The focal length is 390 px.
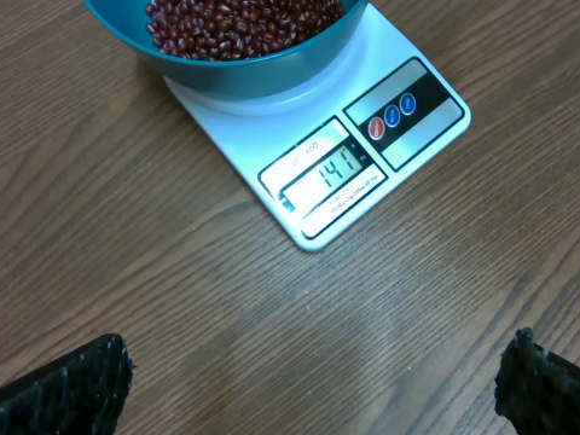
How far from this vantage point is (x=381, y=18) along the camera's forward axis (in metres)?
0.277

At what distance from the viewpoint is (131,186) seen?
0.285 meters

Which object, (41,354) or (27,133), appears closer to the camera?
(41,354)

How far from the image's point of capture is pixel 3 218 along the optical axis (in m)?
0.287

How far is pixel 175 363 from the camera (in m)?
0.251

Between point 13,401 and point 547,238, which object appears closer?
point 13,401

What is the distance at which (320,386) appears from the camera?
0.789ft

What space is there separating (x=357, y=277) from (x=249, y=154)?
4.21 inches

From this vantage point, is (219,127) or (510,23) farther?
(510,23)

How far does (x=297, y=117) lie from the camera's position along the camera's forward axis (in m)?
0.262

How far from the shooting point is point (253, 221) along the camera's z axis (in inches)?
10.65

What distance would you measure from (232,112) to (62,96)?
0.144 metres

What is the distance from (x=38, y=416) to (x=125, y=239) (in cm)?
21.7

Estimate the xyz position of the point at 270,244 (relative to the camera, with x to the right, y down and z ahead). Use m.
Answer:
(-0.013, 0.018, 0.265)

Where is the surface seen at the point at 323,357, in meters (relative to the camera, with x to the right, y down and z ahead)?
(0.021, 0.087, 0.244)

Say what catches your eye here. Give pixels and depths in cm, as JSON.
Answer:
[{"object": "white scale", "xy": [418, 73], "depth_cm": 26.6}]

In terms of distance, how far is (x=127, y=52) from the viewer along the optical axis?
314 millimetres

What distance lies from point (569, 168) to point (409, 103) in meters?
0.124
